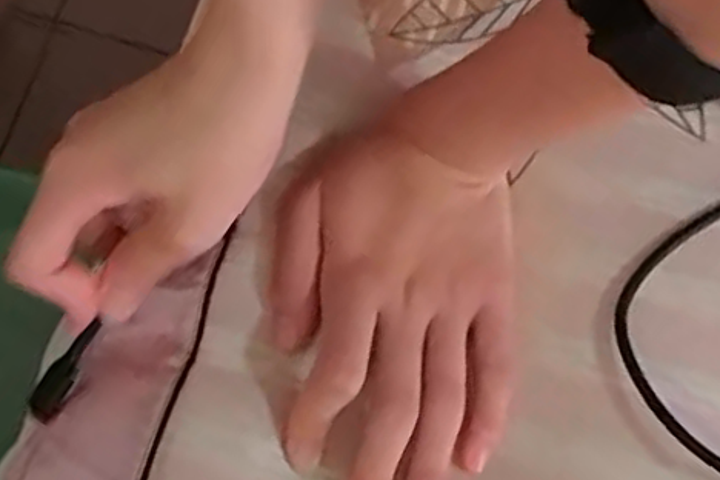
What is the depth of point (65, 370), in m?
0.35
